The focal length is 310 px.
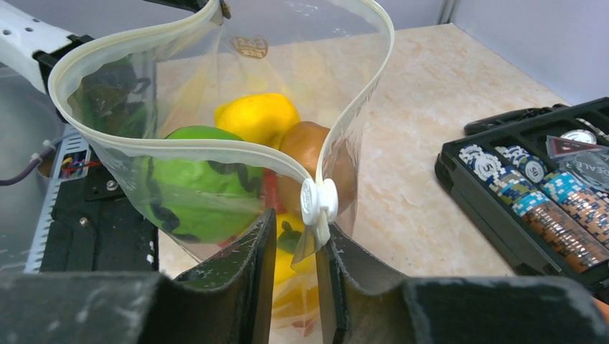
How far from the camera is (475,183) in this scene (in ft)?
1.17

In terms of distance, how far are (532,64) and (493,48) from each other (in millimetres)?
104

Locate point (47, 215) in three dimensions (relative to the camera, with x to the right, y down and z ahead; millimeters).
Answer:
(-310, 50, 371)

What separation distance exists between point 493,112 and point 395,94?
168 mm

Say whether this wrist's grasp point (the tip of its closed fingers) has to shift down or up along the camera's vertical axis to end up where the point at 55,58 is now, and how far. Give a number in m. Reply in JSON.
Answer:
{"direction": "up", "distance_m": 0.145}

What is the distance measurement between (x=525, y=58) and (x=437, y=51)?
0.572 ft

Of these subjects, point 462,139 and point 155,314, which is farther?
point 462,139

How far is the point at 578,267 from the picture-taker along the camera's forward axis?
285mm

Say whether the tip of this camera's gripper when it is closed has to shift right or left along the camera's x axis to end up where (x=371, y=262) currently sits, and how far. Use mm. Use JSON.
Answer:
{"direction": "right", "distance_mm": 23}

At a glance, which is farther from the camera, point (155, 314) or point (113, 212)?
point (113, 212)

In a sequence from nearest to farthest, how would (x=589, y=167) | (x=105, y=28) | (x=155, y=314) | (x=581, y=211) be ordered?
(x=155, y=314)
(x=581, y=211)
(x=589, y=167)
(x=105, y=28)

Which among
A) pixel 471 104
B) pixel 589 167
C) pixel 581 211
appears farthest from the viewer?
pixel 471 104

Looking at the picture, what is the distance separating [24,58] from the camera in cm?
33.1

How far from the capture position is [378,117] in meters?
0.51

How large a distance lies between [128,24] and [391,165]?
58.3cm

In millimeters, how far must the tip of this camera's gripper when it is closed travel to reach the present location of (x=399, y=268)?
235

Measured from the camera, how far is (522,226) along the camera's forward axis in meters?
0.32

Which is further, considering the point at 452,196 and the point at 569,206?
the point at 452,196

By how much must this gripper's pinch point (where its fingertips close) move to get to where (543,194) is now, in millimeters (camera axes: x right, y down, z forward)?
(258, 1, 178)

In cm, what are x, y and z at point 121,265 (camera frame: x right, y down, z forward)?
(-19.9, 9.9, 33.3)

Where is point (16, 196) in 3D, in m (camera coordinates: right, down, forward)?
(-0.364, 0.028, 0.388)

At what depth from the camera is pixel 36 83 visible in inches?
13.79

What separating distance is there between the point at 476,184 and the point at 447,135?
0.15 m

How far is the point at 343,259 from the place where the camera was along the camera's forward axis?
0.292 ft

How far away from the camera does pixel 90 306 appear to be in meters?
0.03

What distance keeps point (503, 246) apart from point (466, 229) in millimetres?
44

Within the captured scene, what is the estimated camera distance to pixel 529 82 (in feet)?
1.96
